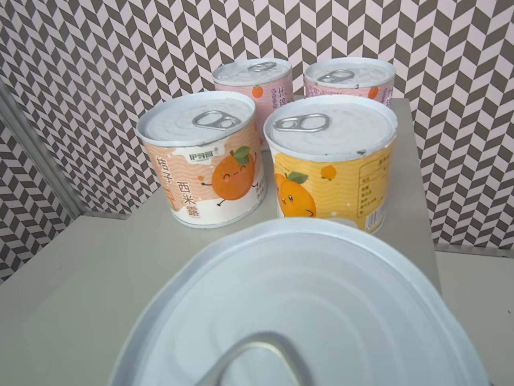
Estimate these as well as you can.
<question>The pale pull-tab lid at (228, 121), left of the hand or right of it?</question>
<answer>left</answer>
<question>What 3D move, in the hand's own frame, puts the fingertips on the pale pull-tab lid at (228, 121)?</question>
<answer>left: 1.4 inches, up: 1.7 inches, forward: 4.1 inches</answer>
